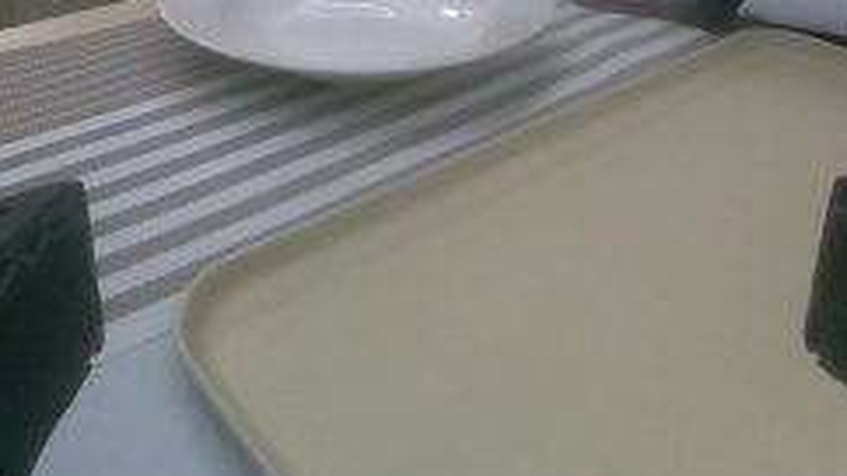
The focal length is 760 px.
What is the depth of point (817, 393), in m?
0.224
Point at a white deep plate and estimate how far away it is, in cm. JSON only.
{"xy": [355, 1], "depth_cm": 46.7}
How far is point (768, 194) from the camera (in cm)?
30.9
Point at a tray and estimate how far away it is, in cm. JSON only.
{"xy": [614, 267], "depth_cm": 27.0}
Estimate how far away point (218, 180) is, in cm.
31.7
